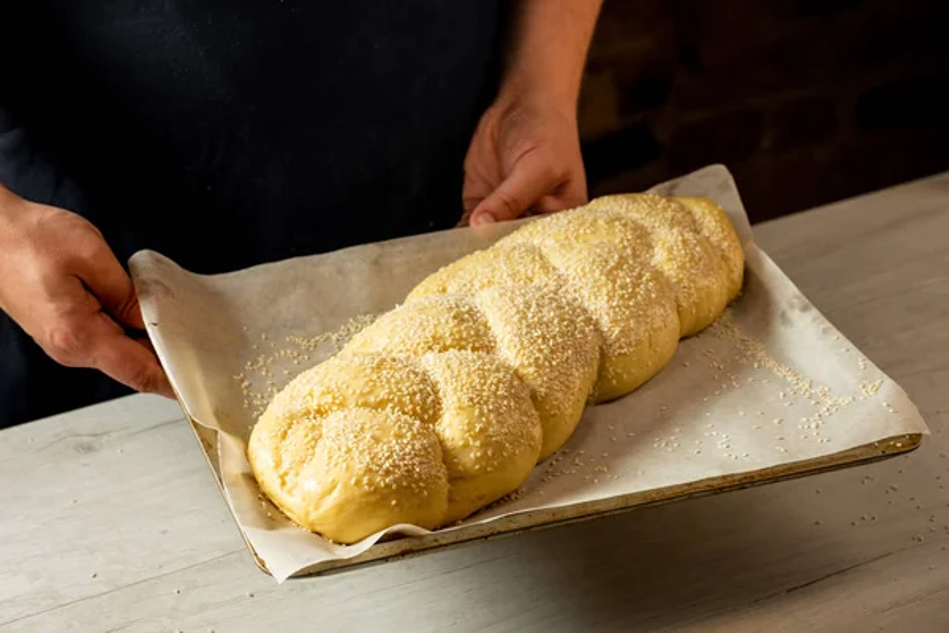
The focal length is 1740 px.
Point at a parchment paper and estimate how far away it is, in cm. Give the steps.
Pixel: (612, 445)
Endpoints: (157, 350), (903, 394)
Size in pixels = sqrt((903 - 157)**2 + (394 - 350)**2) = 747 px
Actual size ~ 51.6 cm
Depth = focal length * actual size / size in pixels = 1740 * 51.6 / 747 = 120.2 cm
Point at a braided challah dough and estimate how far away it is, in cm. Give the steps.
Pixel: (495, 366)
Endpoints: (272, 499), (728, 223)
Size in pixels = sqrt((728 - 272)**2 + (499 - 223)**2) = 533 px
Actual size ~ 34.9 cm
Depth = focal length * actual size / size in pixels = 1740 * 34.9 / 533 = 113.9 cm
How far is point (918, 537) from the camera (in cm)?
110.4
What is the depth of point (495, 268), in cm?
123.8
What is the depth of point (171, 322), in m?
1.211
